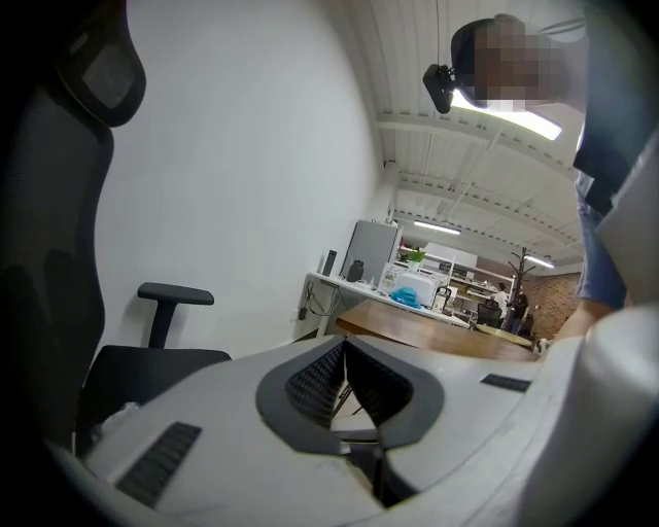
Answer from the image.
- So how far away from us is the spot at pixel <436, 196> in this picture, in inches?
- roughly 95.9 in
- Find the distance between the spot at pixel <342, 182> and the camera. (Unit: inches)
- roughly 48.5 in
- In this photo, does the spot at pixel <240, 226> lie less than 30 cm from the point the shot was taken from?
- no
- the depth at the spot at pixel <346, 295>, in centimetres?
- roughly 149.7 cm
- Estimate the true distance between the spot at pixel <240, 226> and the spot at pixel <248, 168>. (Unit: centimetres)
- roughly 24.3 cm
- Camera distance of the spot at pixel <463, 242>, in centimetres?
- roughly 340.0 cm
